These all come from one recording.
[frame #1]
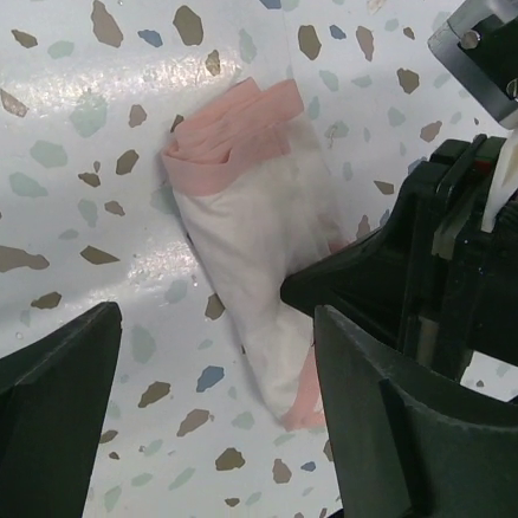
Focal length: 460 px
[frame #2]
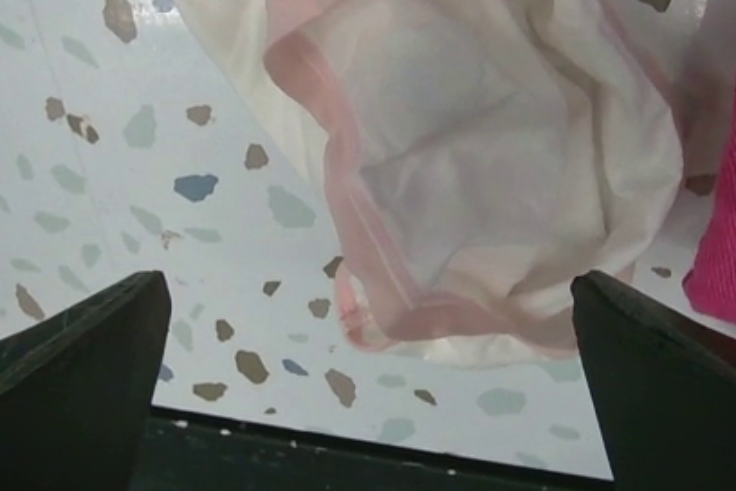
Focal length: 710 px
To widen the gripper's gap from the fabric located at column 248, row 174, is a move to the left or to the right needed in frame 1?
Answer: left
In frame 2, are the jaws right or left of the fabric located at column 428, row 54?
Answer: left
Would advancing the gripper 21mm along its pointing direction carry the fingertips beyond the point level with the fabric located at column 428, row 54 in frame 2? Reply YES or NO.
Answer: NO
